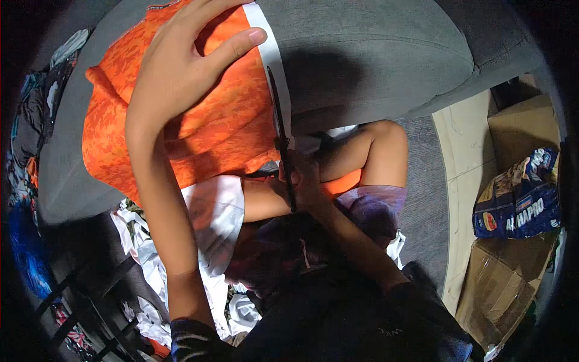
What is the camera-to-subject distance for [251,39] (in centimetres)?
10.6

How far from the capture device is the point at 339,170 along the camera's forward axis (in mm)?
456

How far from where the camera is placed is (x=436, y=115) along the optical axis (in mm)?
508

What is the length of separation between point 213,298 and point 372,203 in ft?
1.81

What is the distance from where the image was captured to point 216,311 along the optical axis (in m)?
0.48

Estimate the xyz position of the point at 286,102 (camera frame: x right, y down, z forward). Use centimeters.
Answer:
(-0.3, -8.1, 16.9)

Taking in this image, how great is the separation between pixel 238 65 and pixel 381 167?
0.38 metres

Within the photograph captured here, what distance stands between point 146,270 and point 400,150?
823mm

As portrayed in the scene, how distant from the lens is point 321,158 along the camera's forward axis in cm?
46.0

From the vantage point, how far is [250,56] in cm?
12.2

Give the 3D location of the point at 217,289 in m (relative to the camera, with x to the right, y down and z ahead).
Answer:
(-0.226, 0.330, 0.486)

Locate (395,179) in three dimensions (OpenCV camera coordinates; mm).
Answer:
(253, -13, 389)

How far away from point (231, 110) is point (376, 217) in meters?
0.39

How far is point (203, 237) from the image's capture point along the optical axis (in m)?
0.36

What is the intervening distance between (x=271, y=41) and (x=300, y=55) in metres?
0.03

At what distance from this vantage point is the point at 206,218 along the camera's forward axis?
0.36m

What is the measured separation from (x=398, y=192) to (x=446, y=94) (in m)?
0.26

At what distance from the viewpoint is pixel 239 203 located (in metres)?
0.39
